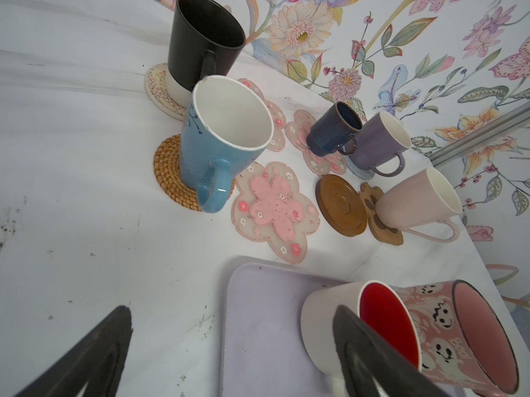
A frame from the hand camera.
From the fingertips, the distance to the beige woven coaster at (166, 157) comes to 8.6 inches.
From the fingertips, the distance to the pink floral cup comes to 9.4 inches.
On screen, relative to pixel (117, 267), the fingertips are lower.
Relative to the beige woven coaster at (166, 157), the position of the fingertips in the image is lower.
